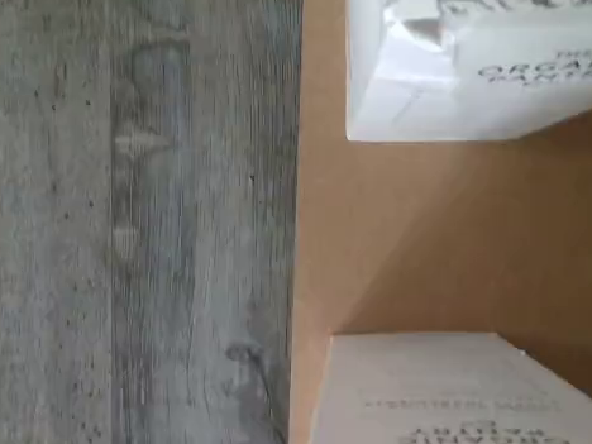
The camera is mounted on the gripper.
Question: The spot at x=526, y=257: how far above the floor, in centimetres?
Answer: ~7.8 centimetres.

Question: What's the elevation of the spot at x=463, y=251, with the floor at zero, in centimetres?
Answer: ~7.6 centimetres.

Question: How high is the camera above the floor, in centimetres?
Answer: ~37.5 centimetres.

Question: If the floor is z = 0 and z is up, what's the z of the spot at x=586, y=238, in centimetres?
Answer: ~8.0 centimetres.

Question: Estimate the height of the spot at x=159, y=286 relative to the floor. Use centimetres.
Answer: ~0.0 centimetres.

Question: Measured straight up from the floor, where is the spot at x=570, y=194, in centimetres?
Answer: ~8.0 centimetres.

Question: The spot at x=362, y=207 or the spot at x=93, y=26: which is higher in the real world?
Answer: The spot at x=362, y=207.

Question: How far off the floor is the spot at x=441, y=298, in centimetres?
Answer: ~7.6 centimetres.

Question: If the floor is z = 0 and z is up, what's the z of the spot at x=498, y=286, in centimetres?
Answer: ~7.7 centimetres.

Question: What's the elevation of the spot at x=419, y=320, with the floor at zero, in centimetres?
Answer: ~7.5 centimetres.

